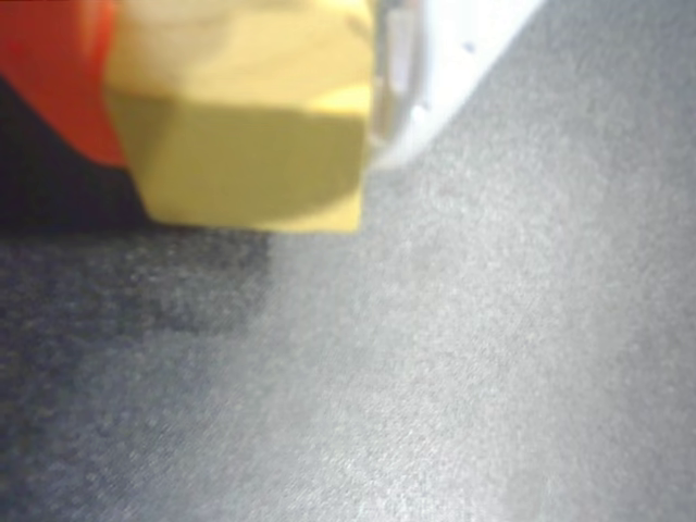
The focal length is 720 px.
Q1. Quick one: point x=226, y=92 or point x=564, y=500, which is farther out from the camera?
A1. point x=564, y=500

